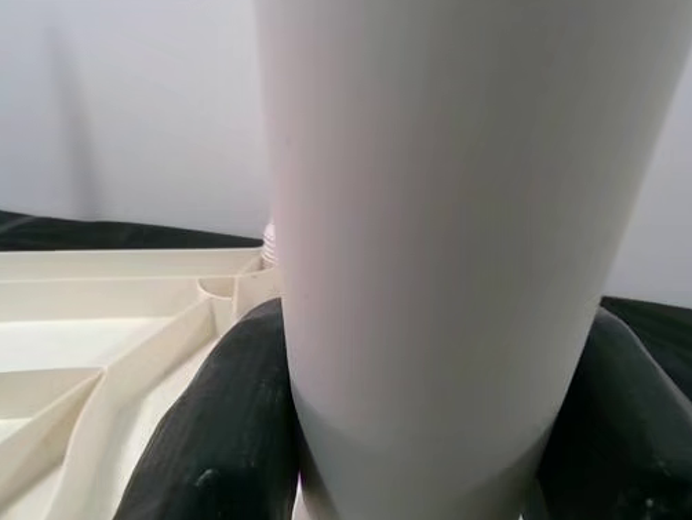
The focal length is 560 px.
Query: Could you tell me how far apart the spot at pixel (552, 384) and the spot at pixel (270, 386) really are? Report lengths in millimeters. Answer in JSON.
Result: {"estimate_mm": 31}
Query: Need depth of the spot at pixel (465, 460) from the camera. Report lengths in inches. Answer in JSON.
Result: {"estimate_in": 2.4}
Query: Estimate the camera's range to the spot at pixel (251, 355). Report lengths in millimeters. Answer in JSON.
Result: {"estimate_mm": 68}
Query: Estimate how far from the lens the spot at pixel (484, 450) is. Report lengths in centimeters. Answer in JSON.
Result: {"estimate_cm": 6.0}
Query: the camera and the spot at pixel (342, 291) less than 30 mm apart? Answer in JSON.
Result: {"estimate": false}
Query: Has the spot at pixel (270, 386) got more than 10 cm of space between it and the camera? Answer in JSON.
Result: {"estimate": false}
